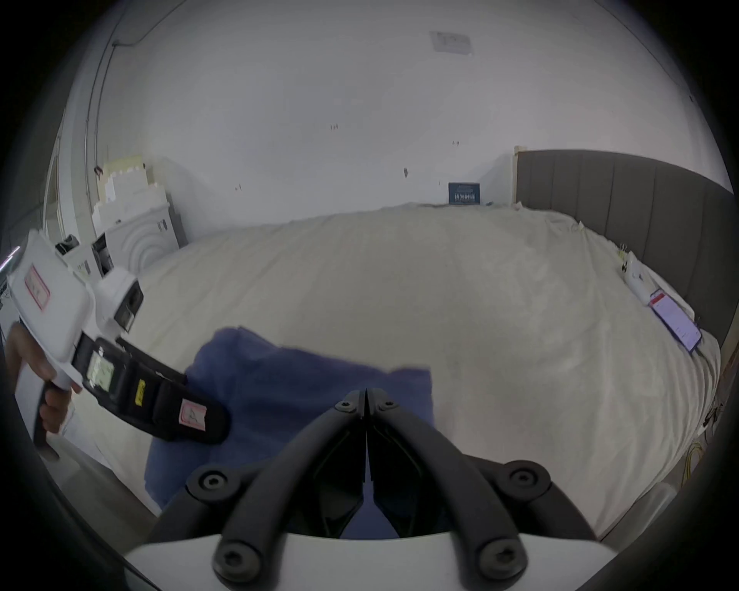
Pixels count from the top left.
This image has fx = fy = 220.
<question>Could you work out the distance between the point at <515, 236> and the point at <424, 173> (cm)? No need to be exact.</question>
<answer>approx. 72 cm</answer>
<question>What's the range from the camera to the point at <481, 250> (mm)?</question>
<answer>approx. 415 mm</answer>
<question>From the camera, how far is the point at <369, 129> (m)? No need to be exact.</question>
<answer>approx. 0.89 m</answer>
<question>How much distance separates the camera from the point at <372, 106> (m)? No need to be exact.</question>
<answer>approx. 0.82 m</answer>
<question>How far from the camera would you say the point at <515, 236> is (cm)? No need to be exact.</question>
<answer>approx. 46 cm</answer>
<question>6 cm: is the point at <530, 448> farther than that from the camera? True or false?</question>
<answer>true</answer>
